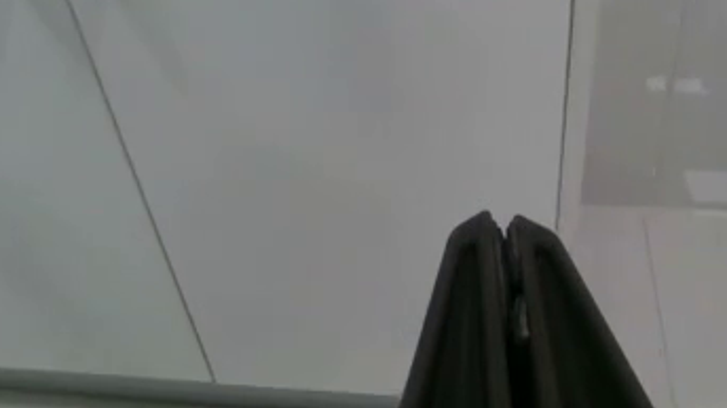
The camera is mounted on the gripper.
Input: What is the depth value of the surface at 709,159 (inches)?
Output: 45.4
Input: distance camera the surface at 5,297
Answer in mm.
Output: 813
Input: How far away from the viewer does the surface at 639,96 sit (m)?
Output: 1.118
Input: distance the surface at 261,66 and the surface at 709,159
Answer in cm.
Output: 89.5
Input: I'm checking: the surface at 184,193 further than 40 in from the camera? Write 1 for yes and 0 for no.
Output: 0
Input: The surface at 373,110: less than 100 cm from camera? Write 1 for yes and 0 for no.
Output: 1
